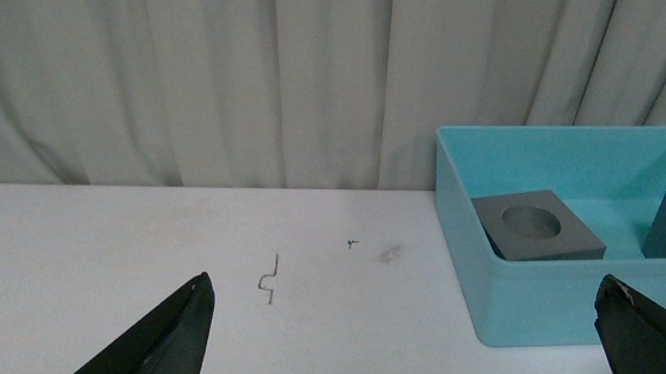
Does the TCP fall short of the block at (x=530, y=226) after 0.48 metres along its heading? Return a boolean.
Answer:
False
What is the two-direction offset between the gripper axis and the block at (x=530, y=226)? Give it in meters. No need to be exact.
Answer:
Right: 0.15 metres, then down: 0.18 metres
